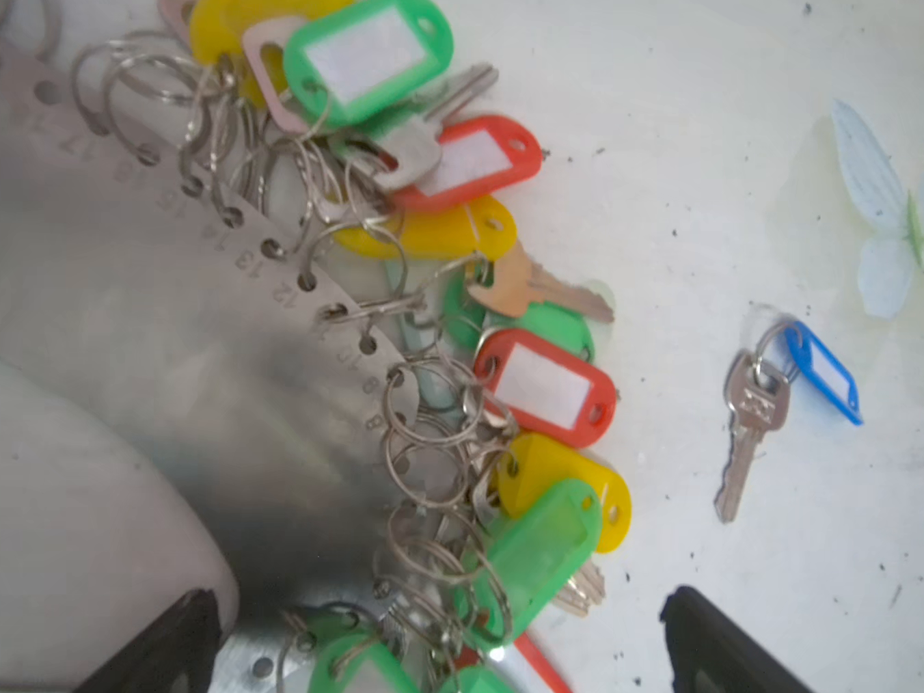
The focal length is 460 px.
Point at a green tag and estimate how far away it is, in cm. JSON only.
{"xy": [380, 47], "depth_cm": 11.3}
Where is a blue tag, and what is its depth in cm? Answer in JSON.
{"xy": [826, 374], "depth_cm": 16.9}
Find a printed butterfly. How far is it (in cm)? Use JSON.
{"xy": [918, 223], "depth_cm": 20.4}
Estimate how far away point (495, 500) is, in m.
0.121
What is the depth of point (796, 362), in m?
0.165
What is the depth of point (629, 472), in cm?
14.1
